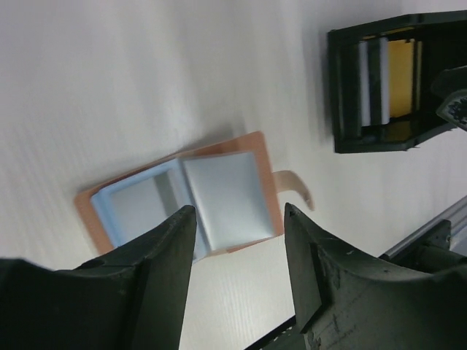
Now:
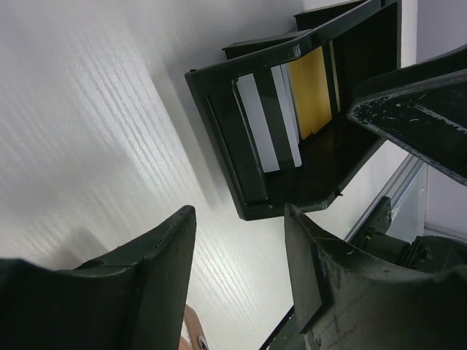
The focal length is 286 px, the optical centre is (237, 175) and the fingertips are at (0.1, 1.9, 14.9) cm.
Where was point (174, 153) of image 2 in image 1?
[299, 98]
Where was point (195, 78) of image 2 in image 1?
[334, 34]
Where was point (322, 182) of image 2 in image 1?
[402, 136]
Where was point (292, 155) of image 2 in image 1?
[381, 115]
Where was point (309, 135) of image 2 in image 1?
[392, 117]
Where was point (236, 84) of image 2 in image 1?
[358, 44]
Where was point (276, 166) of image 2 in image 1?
[368, 122]
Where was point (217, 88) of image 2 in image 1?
[346, 44]
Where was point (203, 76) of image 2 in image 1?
[340, 32]
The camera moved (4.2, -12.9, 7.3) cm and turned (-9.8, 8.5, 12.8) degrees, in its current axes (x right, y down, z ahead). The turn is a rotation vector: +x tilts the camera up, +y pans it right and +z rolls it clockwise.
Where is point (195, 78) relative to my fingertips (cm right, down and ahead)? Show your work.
In image 1: (334, 34)
Lens distortion: small
With the camera's turn undone = (334, 34) rotated by (9.8, -8.5, -12.8) degrees = (256, -42)
Shift in y = -42 - 78 = -120 px
Pixels from centre = -42 - 175 = -217 px
Depth = (focal length * move down - pixels from centre * move ahead) / shift = (286 * (-12.9) - (-217) * 7.3) / (-120) = (-3689.4 - (-1584.1)) / (-120) = -2105.3 / (-120) = 17.5 cm
Right of the camera = (x - centre x) * depth / focal length = (195 - 237) * 17.5 / 286 = -2.6 cm
Down from the camera = (y - centre y) * depth / focal length = (78 - 175) * 17.5 / 286 = -5.9 cm
Offset = (right, down, depth) - fingertips = (-2.6, -5.9, 17.5) - (0.1, 1.9, 14.9) = (-2.7, -7.8, 2.6) cm
Between the fingers? no
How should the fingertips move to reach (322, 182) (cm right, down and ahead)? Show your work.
In image 1: (402, 136)
Lens distortion: small
With the camera's turn undone = (402, 136) rotated by (9.8, -8.5, -12.8) degrees = (339, 58)
Shift in y = 58 - 182 = -124 px
Pixels from centre = 58 - 175 = -117 px
Depth = (focal length * move down - pixels from centre * move ahead) / shift = (286 * (-12.9) - (-117) * 7.3) / (-124) = (-3689.4 - (-854.1)) / (-124) = -2835.3 / (-124) = 22.9 cm
Right of the camera = (x - centre x) * depth / focal length = (322 - 237) * 22.9 / 286 = 6.8 cm
Down from the camera = (y - centre y) * depth / focal length = (182 - 175) * 22.9 / 286 = 0.6 cm
Offset = (right, down, depth) - fingertips = (6.8, 0.6, 22.9) - (0.1, 1.9, 14.9) = (6.7, -1.3, 8.0) cm
Between the fingers? no
